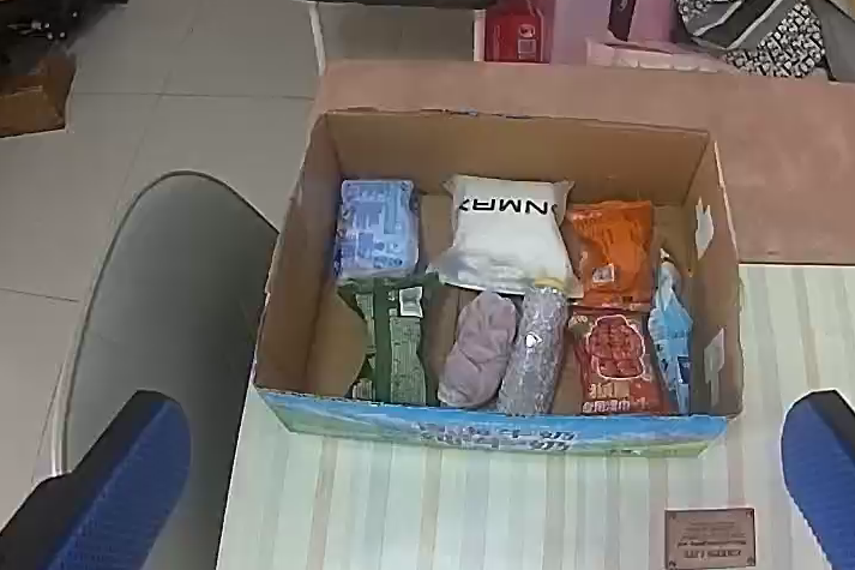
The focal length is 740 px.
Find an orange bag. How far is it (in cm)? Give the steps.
Pixel: (610, 249)
Opposite edges: (577, 258), (656, 252)
Size in pixels = √((656 - 577)² + (258 - 252)²) = 79 px
True size ≈ 6.7 cm
Distance = focal length · true size / size in pixels = 740 · 6.7 / 79 = 62.8 cm
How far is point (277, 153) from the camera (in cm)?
165.4
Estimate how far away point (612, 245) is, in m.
0.611
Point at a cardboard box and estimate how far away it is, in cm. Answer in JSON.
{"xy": [287, 291], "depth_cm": 54.2}
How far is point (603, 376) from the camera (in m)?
0.540
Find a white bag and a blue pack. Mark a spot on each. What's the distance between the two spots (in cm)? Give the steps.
White bag: at (505, 215), depth ≈ 61.4 cm
Blue pack: at (377, 213), depth ≈ 63.5 cm
Offset across the image ≈ 11.1 cm
Depth offset = 63.5 - 61.4 = 2.1 cm
Distance = √(offset across the image² + depth offset²) = √(11.1² + 2.1²) = 11.3 cm
